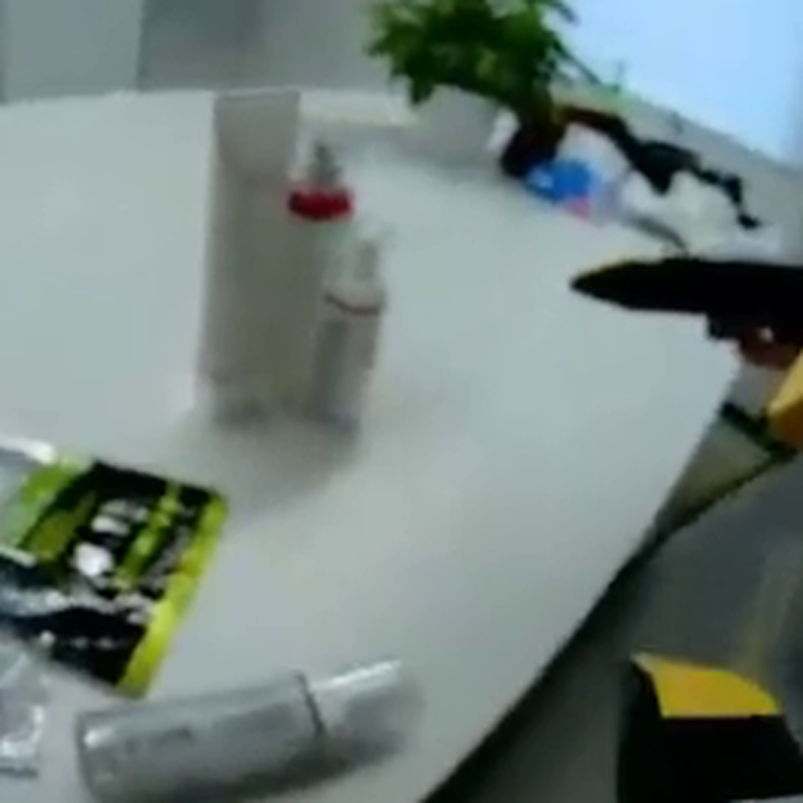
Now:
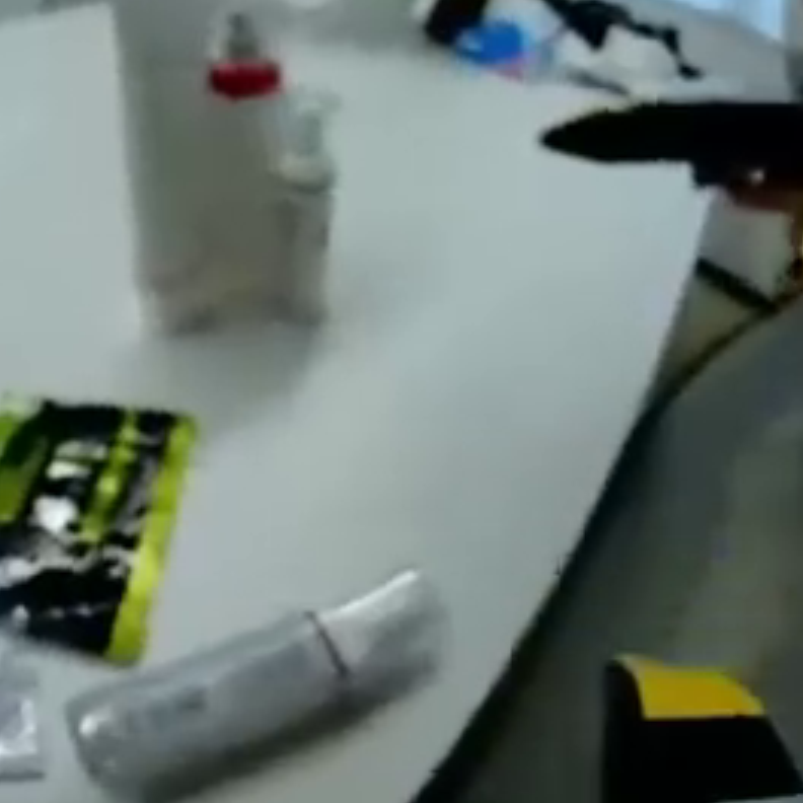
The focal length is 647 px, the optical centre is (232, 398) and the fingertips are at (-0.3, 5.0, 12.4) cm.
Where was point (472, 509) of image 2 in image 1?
[462, 615]
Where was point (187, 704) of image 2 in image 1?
[181, 736]
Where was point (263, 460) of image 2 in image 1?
[284, 544]
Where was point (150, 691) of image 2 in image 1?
[151, 721]
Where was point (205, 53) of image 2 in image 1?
[286, 174]
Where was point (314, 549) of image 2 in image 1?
[317, 626]
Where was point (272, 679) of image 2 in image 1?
[258, 728]
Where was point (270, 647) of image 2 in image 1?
[262, 702]
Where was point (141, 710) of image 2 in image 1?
[141, 735]
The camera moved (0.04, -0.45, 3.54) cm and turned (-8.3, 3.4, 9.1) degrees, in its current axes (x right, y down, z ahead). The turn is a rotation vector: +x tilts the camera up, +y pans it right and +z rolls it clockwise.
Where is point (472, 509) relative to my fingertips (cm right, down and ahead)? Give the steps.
Same point in image 1: (462, 615)
Lens distortion: too large to triangulate
Depth by eye: about 25.8 cm
Right of the camera: about 10.2 cm
Down from the camera: about 4.7 cm
Offset = (right, down, depth) - fingertips = (10.2, 4.7, 25.8) - (-0.3, 5.0, 12.4) = (10.5, -0.3, 13.4) cm
Between the fingers? no
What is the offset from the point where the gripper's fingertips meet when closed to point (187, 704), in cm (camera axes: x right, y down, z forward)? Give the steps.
Same point in image 1: (181, 736)
Lens distortion: too large to triangulate
Depth by eye: about 17.2 cm
Right of the camera: about -1.3 cm
Down from the camera: about 8.9 cm
Offset = (right, down, depth) - fingertips = (-1.3, 8.9, 17.2) - (-0.3, 5.0, 12.4) = (-1.0, 3.9, 4.8) cm
Between the fingers? no
